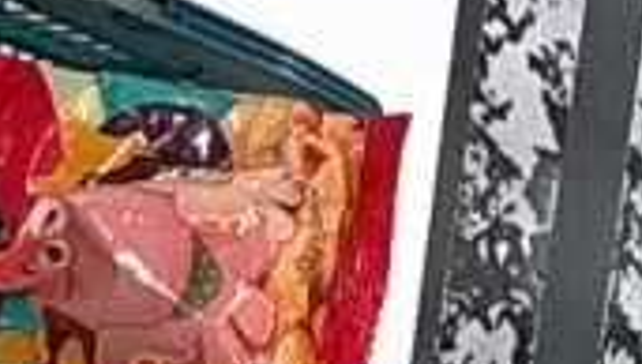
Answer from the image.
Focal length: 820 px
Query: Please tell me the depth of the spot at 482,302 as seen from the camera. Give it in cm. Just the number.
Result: 194.0
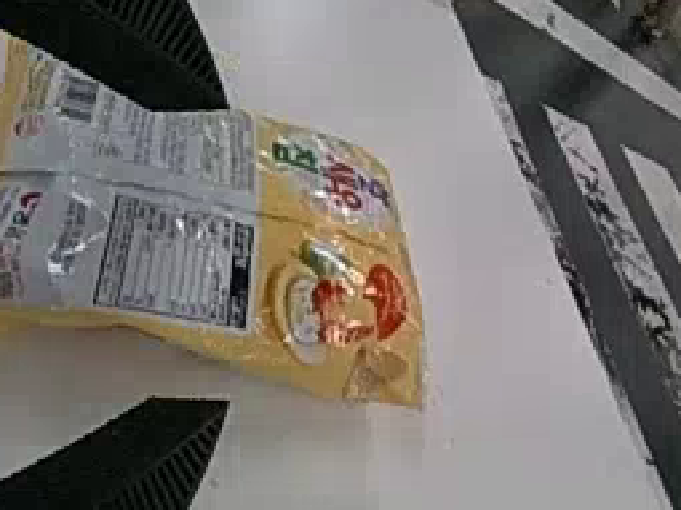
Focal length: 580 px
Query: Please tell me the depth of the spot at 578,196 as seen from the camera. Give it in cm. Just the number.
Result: 250.0
